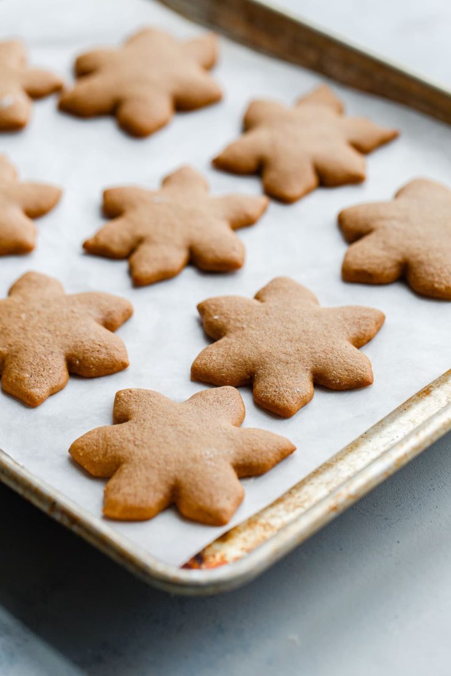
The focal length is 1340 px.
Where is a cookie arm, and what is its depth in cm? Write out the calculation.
Location: (137, 493)
Edges: (104, 501), (171, 483)
Size in the image = √((171 - 104)² + (501 - 483)²) = 69 px
Physical size ≈ 2.6 cm
Depth = focal length × physical size / size in the image = 1340 × 2.6 / 69 = 50.5 cm
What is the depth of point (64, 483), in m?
0.51
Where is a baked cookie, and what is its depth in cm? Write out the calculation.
Location: (177, 454)
Edges: (75, 458), (294, 448)
Size in the image = √((294 - 75)² + (458 - 448)²) = 219 px
Physical size ≈ 8.3 cm
Depth = focal length × physical size / size in the image = 1340 × 8.3 / 219 = 50.8 cm
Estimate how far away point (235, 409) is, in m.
0.53
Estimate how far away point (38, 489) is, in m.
0.49
